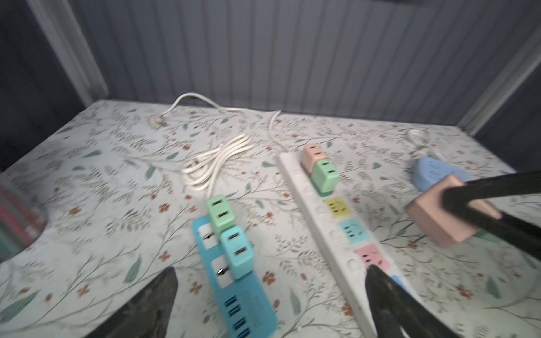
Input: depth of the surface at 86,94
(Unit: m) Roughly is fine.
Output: 0.53 m.
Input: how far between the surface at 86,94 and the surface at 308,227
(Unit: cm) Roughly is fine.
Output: 67 cm.
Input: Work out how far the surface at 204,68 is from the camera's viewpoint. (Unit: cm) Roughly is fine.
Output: 53 cm.
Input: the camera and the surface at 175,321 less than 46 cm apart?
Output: Yes.
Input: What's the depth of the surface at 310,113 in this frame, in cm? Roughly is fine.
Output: 64 cm.
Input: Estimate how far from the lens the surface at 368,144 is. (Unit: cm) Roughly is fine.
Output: 51 cm.
